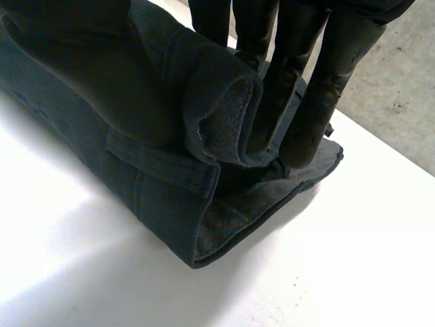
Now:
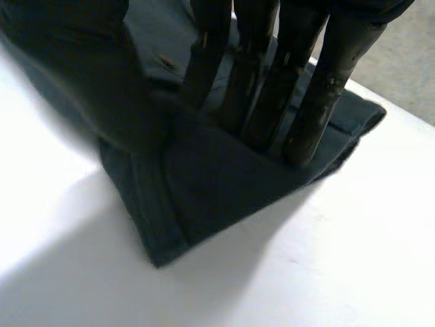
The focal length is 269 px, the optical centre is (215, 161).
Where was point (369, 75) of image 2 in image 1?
[414, 148]
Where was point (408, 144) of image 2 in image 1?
out of view
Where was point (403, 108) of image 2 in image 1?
out of view
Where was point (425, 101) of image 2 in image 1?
out of view
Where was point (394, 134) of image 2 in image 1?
out of view
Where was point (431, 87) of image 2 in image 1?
out of view
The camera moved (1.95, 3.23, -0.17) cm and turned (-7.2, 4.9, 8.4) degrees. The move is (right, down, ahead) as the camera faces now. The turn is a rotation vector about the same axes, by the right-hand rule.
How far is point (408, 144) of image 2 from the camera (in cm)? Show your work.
In image 1: out of view, so can't triangulate
Estimated depth ≈ 44.5 cm
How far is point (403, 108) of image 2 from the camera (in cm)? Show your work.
In image 1: out of view, so can't triangulate
Estimated depth ≈ 58.1 cm
